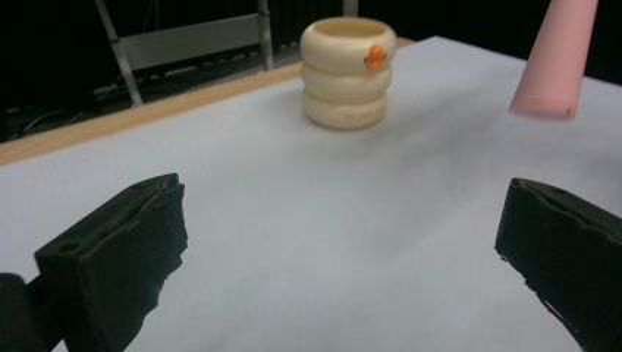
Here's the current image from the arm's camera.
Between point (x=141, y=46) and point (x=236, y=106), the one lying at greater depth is point (x=141, y=46).
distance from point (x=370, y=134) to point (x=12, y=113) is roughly 2.047 meters
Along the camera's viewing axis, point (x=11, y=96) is 1.555 meters out.
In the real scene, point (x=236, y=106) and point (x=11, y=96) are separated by 1.817 meters, point to point.
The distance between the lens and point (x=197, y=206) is 0.272 meters.
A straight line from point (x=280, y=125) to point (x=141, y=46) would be 1.451 meters long.
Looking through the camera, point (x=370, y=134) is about 0.357 meters away.
